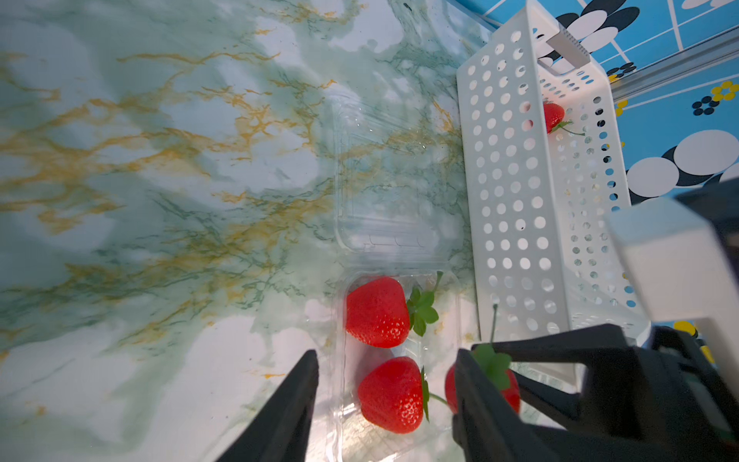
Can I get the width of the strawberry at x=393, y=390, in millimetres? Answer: 44 millimetres
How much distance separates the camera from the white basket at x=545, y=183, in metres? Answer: 0.198 metres
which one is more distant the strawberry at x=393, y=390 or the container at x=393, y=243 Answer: the container
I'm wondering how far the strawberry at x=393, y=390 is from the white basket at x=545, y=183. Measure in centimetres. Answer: 17.5 centimetres
